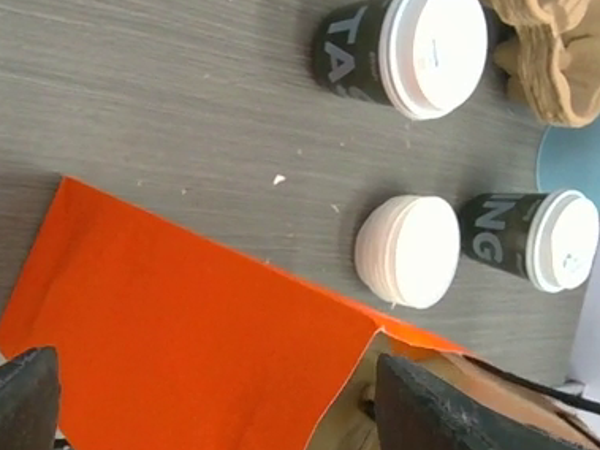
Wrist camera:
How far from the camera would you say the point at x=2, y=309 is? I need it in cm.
Its depth is about 39.5 cm.

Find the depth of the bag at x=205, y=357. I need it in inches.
10.1 in, roughly.

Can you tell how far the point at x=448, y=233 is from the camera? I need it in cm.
That's 59.4 cm.

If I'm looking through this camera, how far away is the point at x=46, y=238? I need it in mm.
Estimated at 383 mm.

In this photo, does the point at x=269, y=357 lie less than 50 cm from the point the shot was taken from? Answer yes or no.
yes

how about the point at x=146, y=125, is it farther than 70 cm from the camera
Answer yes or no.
no

